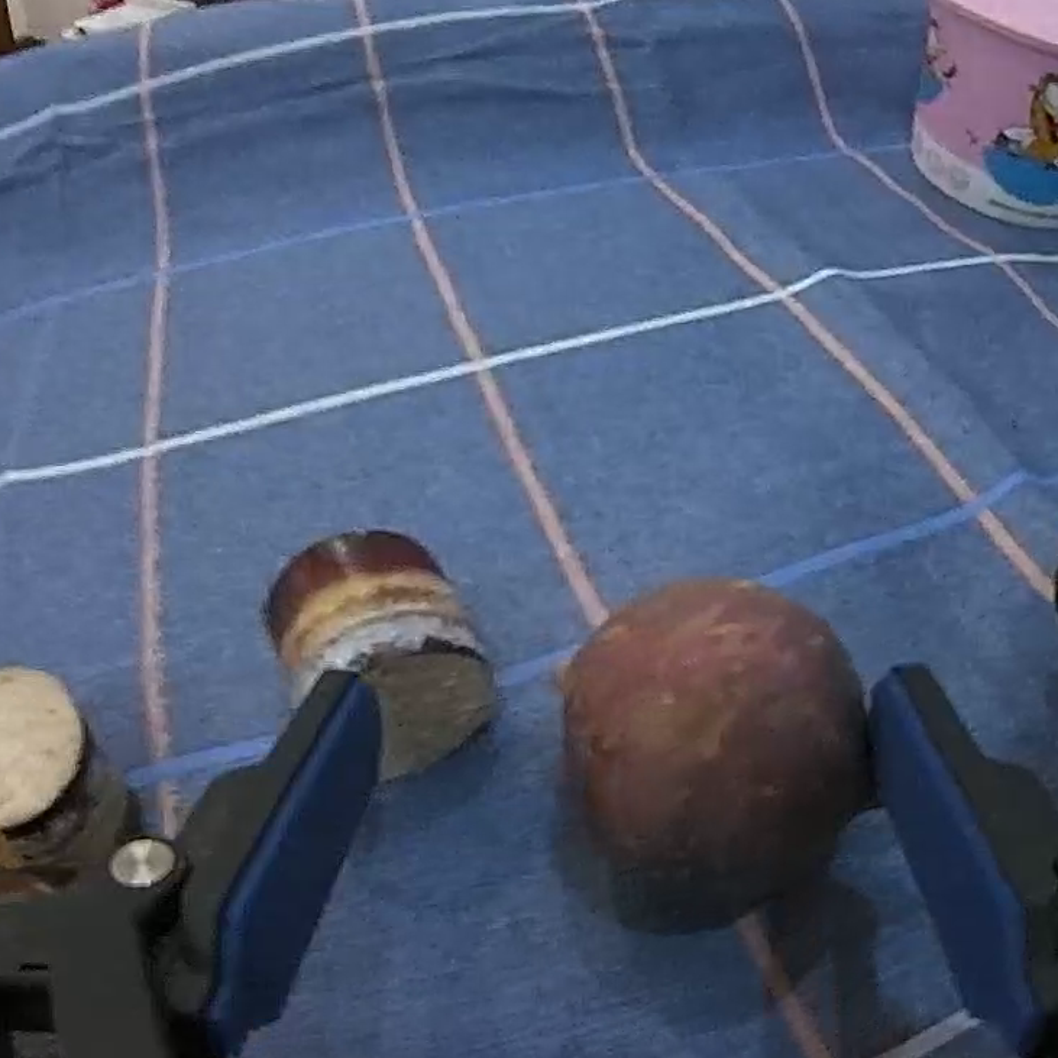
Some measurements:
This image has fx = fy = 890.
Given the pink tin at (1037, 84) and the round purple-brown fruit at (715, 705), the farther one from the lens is the pink tin.
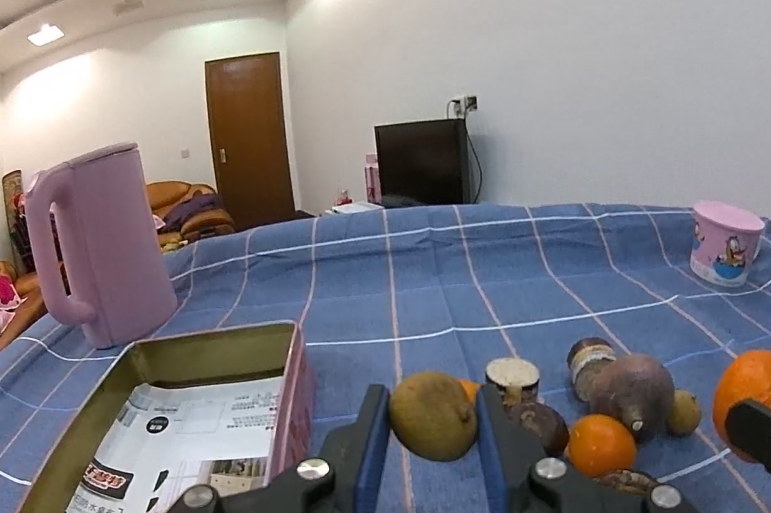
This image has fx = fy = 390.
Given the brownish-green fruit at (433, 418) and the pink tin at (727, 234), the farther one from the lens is the pink tin.
